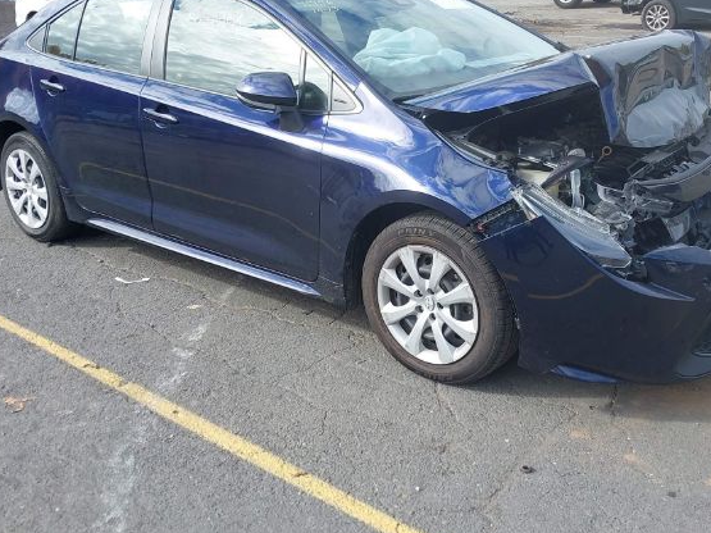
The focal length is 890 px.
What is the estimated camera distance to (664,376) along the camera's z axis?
11.1 feet

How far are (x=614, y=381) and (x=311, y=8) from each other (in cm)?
223

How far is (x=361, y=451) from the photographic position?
3.42 meters

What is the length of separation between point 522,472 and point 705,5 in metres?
14.2

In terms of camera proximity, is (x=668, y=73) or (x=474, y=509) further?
(x=668, y=73)

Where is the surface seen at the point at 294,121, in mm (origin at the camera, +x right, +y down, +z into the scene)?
(-277, -656, 3994)

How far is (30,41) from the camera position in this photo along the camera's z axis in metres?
5.48

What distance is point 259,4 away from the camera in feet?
14.0

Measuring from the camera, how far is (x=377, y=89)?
12.7 feet

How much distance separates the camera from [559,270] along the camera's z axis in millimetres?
3315

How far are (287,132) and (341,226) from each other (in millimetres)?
512

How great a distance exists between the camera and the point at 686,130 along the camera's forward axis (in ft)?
13.6

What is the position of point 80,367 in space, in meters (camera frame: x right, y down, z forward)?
(-1.26, 0.46, 4.15)

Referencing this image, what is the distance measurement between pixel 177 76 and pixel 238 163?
670 millimetres

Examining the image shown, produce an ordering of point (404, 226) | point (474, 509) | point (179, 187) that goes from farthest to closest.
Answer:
point (179, 187), point (404, 226), point (474, 509)

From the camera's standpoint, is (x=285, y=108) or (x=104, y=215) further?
(x=104, y=215)

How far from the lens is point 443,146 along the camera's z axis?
3.60 metres

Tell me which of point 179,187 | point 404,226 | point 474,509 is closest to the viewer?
point 474,509

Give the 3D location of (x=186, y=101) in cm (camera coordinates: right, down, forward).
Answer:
(-84, -82, 442)

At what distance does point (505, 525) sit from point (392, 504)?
39 cm

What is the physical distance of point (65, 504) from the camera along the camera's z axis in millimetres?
3177

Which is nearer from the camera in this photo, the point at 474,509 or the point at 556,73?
the point at 474,509

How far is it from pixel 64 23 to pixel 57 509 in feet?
10.5
